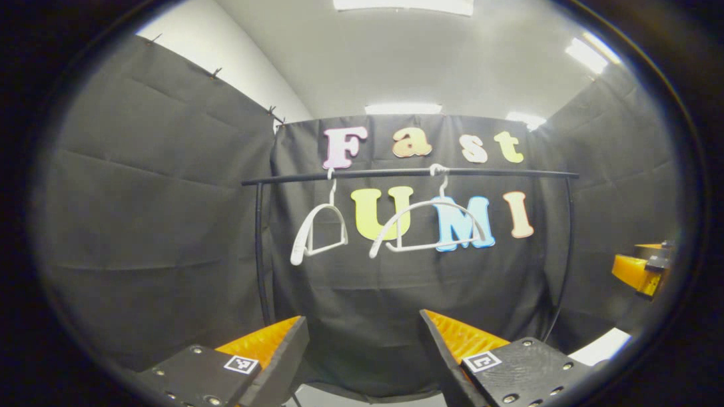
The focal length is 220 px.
The range from the camera to the rail seen at (409, 174) is 46.5 cm.
The depth at pixel (501, 222) is 91.5 cm.
The Euclidean distance from pixel (372, 221) to the rail seen at (409, 174) measures 57.6 cm.
Seen from the camera, pixel (316, 196) lies at a depth of 117.1 cm.
The estimated depth of pixel (272, 228) from the camera is 111.3 cm.
Pixel (524, 244) sits 84.4 cm from the camera.
The segment joining pixel (272, 228) and pixel (444, 161) has a length of 105.5 cm.
The depth of pixel (364, 127) exceeds that of pixel (444, 161) by 16.8 cm.
